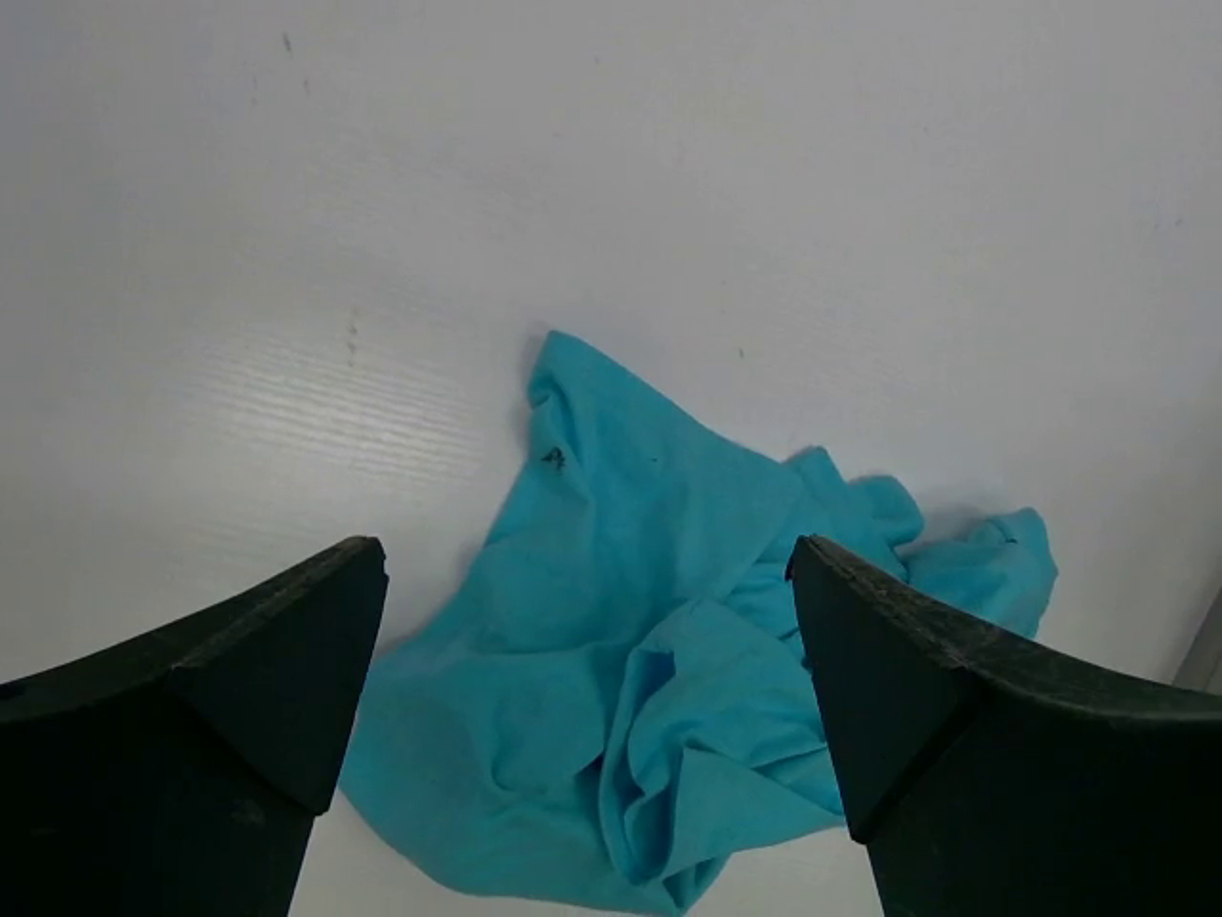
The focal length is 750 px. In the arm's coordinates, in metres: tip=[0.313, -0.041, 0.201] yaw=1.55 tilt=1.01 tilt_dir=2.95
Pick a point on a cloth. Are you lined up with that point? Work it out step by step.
Cloth: pixel (600, 726)
Going straight down, the gripper lands at: (493, 547)
Gap right in the image ≈ 0.033 m
Gap up in the image ≈ -0.065 m
Image right, in the arm's axes = (cos(yaw), sin(yaw)) = (cos(1.55), sin(1.55)) = (0.021, 1.000)
Image up, in the arm's axes = (-sin(yaw), cos(yaw)) = (-1.000, 0.021)
Move = gap right × image right + gap up × image up = 0.033 × (0.021, 1.000) + (-0.065) × (-1.000, 0.021) = (0.066, 0.032) m
Target = tip + move = (0.313, -0.041) + (0.066, 0.032) = (0.379, -0.009) m
Distance to move = √(0.066² + 0.032²) = 0.073 m
Lined up (within 0.02 m)? 0.073 ≥ 0.02, so no
